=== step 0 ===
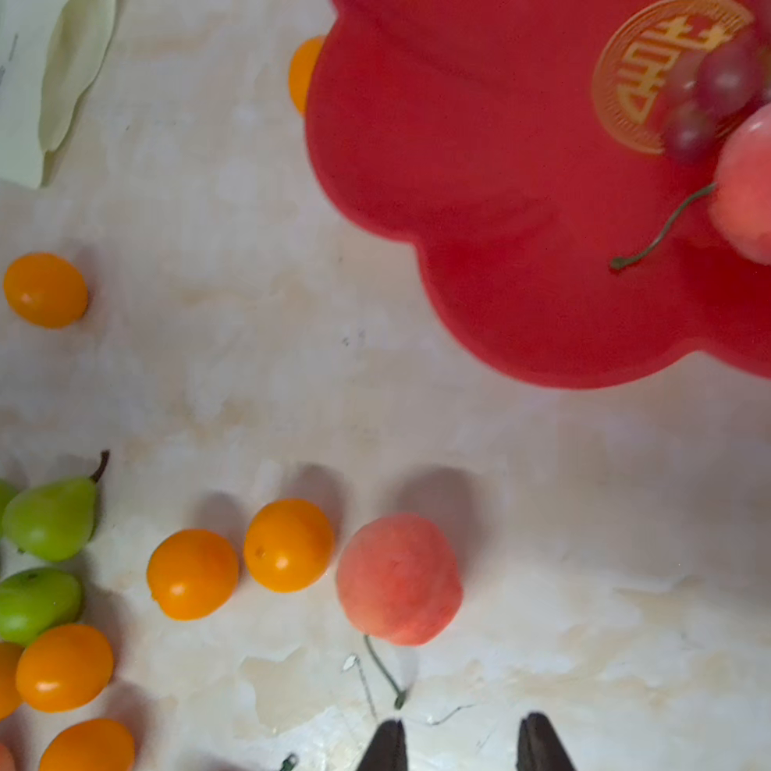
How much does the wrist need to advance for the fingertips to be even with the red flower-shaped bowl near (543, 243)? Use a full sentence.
The remaining forward travel before the fingers are even with the red flower-shaped bowl near (543, 243) is 14.1 cm.
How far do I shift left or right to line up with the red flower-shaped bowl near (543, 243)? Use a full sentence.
The side-to-side move that centers the gripper on the red flower-shaped bowl near (543, 243) is 3.2 cm to the right.
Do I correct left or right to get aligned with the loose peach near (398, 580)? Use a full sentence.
Measured against the claw, the loose peach near (398, 580) lies left.
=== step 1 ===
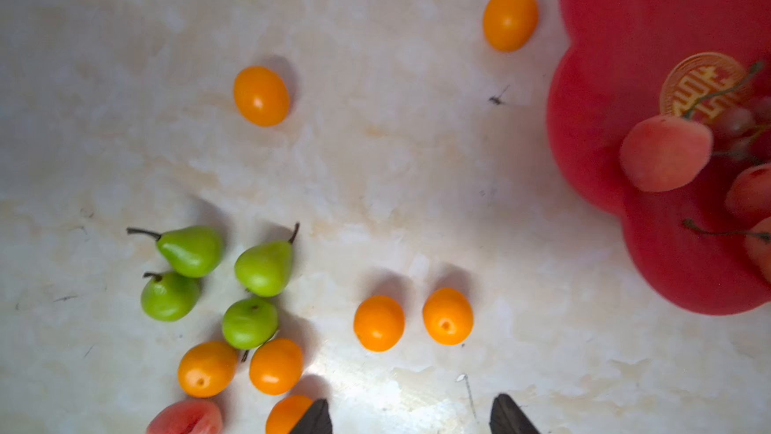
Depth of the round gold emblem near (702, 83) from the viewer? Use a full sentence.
Judging by eye, the round gold emblem near (702, 83) is 19.5 cm from the camera.
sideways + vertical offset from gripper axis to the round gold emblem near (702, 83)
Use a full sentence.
The alignment correction needed for the round gold emblem near (702, 83) in the gripper's own frame is 19.5 cm to the right and 8.8 cm up.
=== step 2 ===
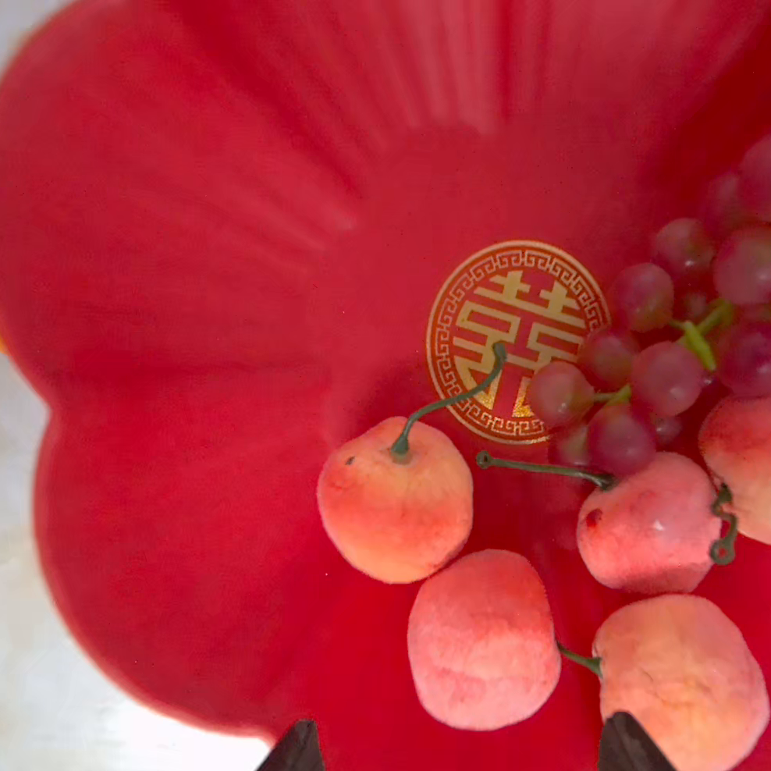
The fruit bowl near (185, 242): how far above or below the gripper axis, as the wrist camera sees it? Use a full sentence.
The gripper's vertical error to the fruit bowl near (185, 242), expressed in its own frame, is 7.0 cm up.
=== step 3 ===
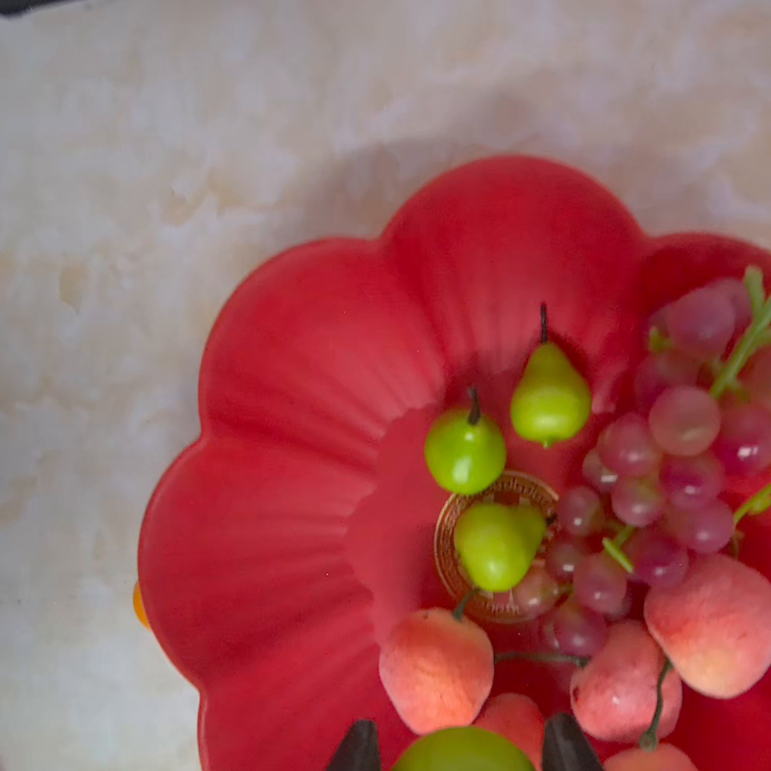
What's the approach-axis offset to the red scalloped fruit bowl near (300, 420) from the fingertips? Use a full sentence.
The fingertips would draw level with the red scalloped fruit bowl near (300, 420) after a forward move of 12.6 cm.
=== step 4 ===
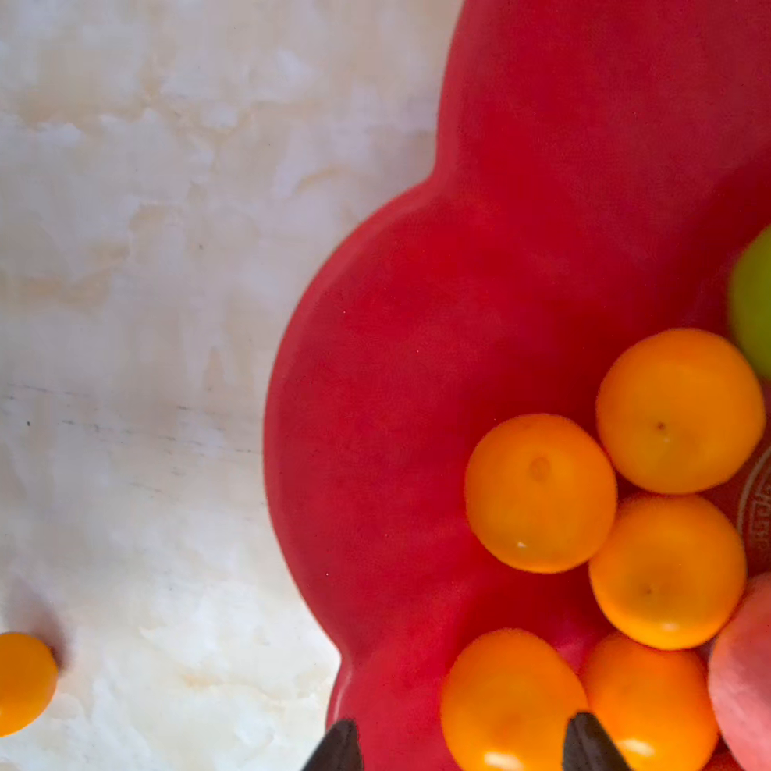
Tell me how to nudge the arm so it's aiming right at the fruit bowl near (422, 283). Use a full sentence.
The in-plane displacement between the gripper axis and the fruit bowl near (422, 283) amounts to 0.6 cm to the left and 7.0 cm up.
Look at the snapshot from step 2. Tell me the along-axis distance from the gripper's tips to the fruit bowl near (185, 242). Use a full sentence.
Ignoring sideways offset, the fruit bowl near (185, 242) is ahead of the fingertips along the tool axis by 8.4 cm.
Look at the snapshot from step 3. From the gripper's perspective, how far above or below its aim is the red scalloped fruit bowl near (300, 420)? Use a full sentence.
On the wrist cam picture, the red scalloped fruit bowl near (300, 420) is away from where the fingers aim, vertically, by 0.4 cm up.
